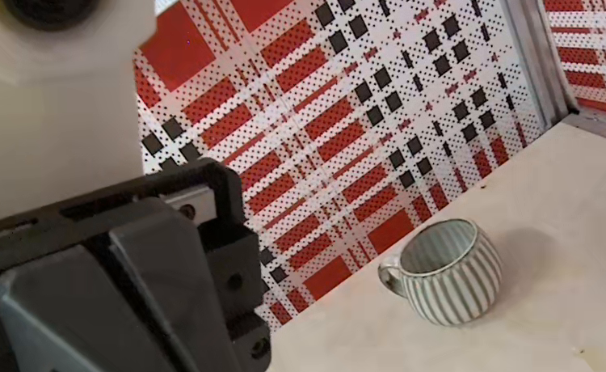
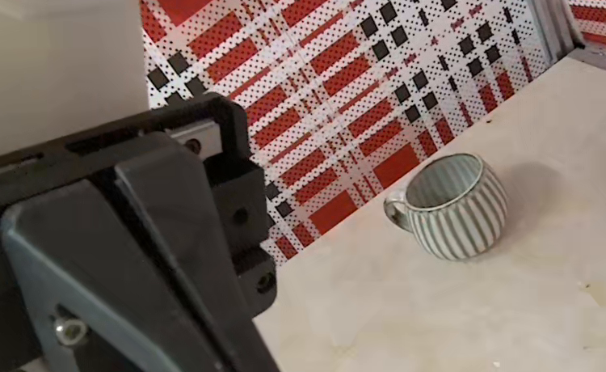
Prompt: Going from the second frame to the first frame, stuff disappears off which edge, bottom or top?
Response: bottom

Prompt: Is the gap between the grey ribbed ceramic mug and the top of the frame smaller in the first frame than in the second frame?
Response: no

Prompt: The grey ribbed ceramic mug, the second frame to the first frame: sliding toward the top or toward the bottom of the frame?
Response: toward the bottom

